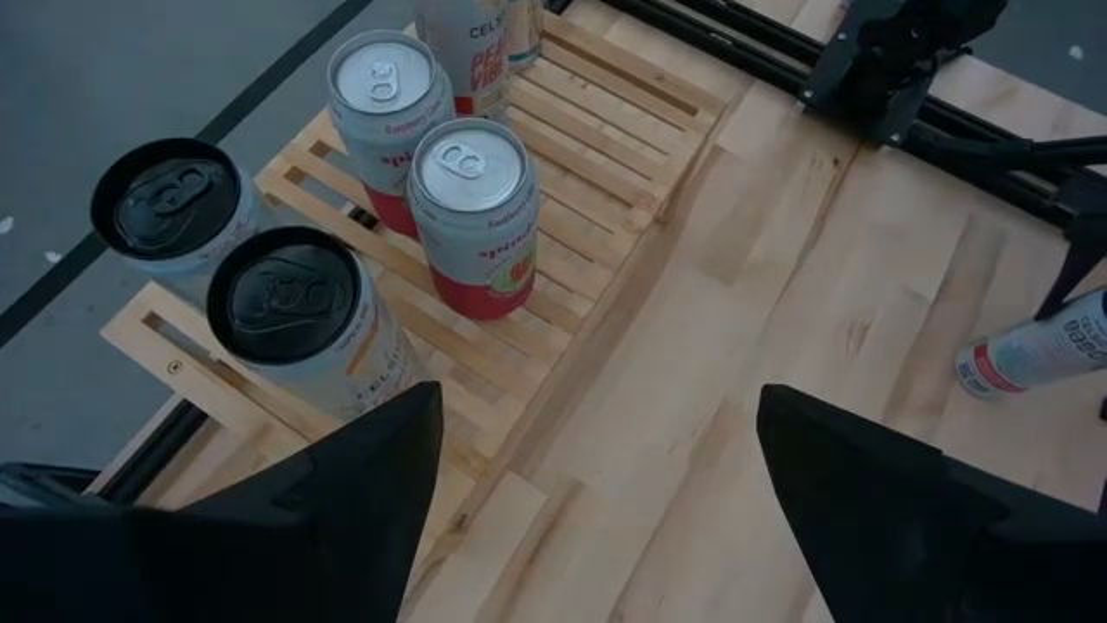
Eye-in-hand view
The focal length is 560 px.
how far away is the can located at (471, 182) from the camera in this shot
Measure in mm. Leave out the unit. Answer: 261
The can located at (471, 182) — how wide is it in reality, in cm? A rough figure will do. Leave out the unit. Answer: 6
